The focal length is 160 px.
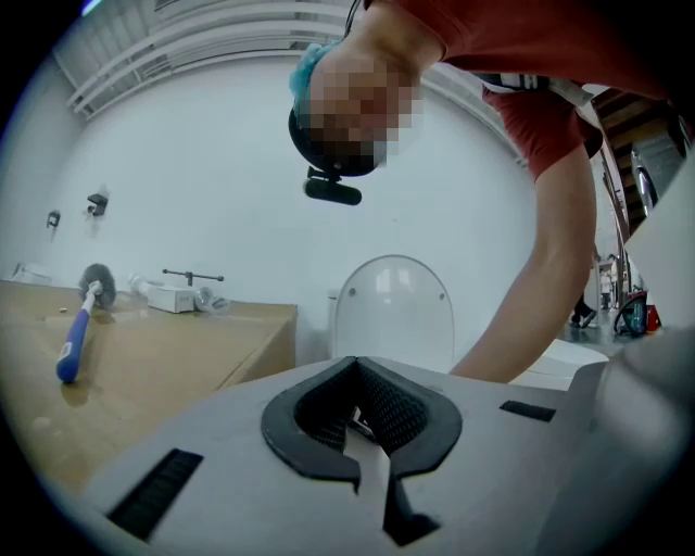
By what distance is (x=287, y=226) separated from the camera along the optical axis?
0.575 m

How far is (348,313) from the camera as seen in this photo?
0.376m

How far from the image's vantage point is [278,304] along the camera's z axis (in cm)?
53.8

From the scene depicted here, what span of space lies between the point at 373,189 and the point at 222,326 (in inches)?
29.20

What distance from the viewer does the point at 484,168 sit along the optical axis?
102.0cm

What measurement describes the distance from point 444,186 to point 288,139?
88.9cm

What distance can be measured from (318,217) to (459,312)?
0.821m

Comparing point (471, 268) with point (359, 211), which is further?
point (471, 268)

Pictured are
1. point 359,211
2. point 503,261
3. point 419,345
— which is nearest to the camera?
point 419,345

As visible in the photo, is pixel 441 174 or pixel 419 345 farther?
pixel 441 174

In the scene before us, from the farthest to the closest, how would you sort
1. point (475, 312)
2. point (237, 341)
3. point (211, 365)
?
point (475, 312), point (237, 341), point (211, 365)

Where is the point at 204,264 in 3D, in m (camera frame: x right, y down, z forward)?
(-0.534, -0.046, 0.478)

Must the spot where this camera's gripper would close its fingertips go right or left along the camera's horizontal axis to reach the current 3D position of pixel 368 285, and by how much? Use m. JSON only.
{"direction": "right", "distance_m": 0.036}

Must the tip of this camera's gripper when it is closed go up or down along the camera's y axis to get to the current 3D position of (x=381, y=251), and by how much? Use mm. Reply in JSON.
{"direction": "up", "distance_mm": 160}

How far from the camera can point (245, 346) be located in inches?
6.02

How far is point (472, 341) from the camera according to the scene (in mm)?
763

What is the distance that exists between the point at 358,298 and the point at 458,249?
2.379 feet

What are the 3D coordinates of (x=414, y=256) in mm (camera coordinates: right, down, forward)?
(285, -92, 707)

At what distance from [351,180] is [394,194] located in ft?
0.712

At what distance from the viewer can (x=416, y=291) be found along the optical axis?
43.5cm

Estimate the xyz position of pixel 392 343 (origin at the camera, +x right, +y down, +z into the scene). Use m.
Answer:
(0.106, 0.170, 0.393)

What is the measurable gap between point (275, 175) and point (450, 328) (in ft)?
2.791

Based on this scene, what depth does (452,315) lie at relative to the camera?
17.40 inches

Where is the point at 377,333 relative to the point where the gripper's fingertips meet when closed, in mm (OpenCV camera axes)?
(57, 87, 277)

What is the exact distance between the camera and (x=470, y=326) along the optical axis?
2.513 feet

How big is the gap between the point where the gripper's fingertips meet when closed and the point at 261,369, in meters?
0.103

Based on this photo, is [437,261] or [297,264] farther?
[437,261]
